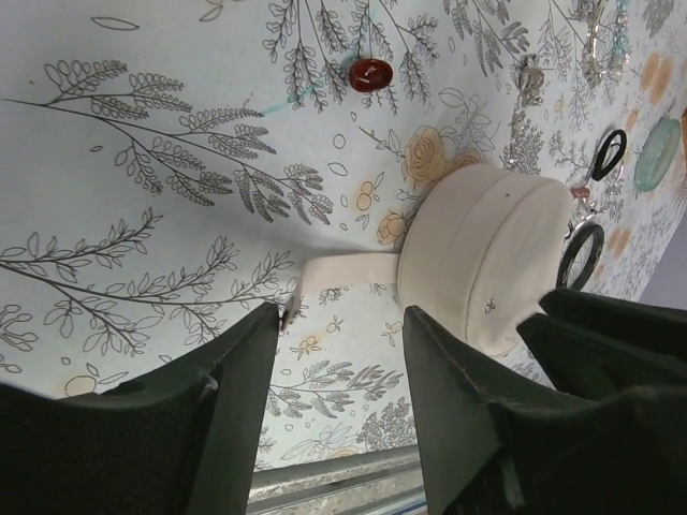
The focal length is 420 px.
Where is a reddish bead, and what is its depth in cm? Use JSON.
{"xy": [370, 74], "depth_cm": 15.8}
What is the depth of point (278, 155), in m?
0.154
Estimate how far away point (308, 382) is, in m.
0.213
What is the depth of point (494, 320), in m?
0.206
